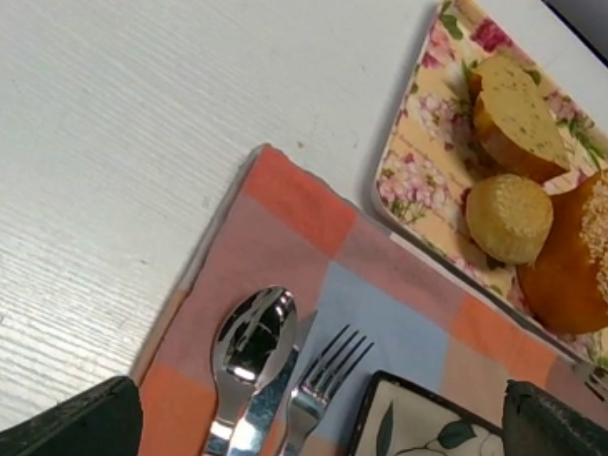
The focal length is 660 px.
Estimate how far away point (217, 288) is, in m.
0.352
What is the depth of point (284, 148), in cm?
40.4
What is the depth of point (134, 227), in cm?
34.2
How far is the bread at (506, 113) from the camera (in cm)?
49.1
